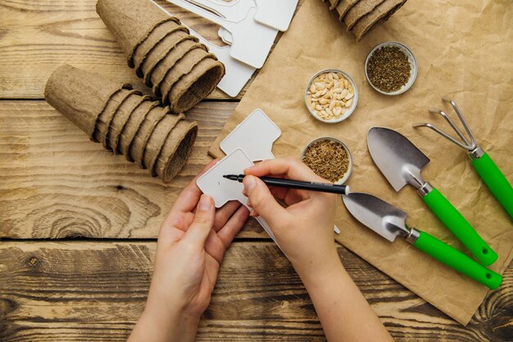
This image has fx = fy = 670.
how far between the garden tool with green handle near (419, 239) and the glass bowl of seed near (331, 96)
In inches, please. 7.9 inches.
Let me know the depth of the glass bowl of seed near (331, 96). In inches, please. 32.3 inches.
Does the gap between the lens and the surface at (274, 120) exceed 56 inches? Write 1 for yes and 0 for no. 0
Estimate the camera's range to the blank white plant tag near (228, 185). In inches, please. 31.9 inches.
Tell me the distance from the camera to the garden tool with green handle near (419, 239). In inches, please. 31.4 inches.
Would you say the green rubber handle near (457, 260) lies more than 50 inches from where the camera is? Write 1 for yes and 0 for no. 0
